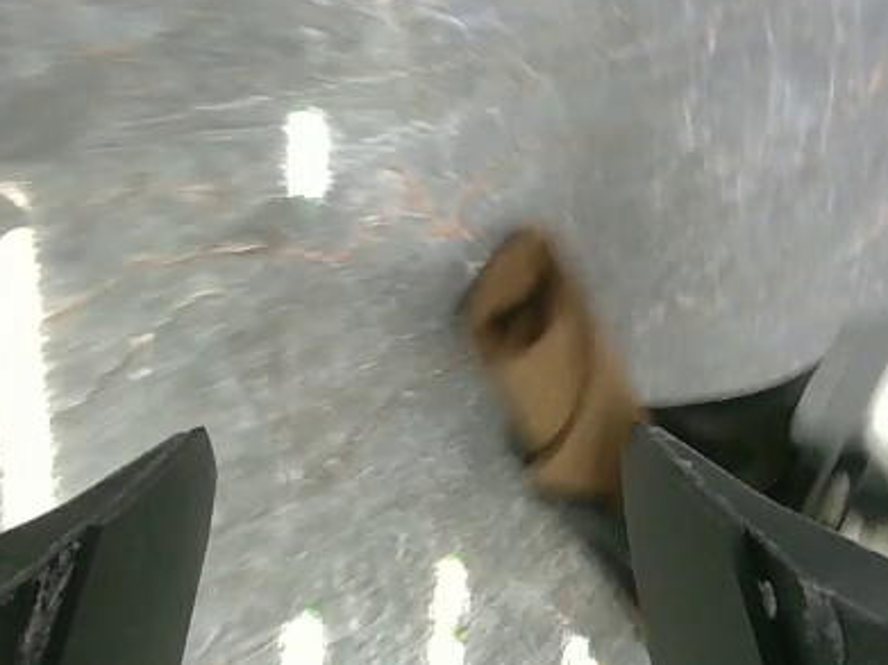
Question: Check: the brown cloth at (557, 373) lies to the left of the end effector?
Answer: No

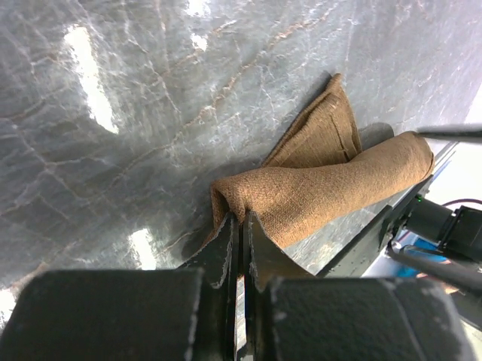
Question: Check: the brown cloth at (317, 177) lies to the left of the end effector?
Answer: No

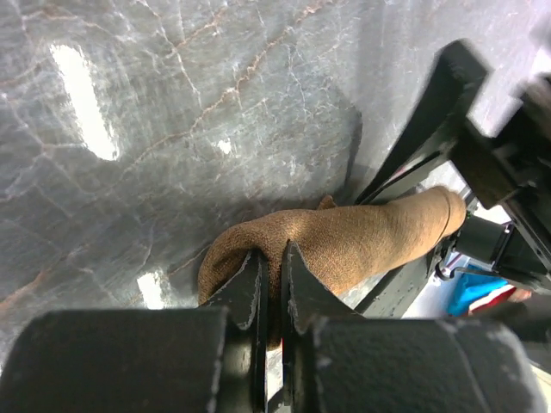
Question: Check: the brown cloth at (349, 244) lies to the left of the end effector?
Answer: No

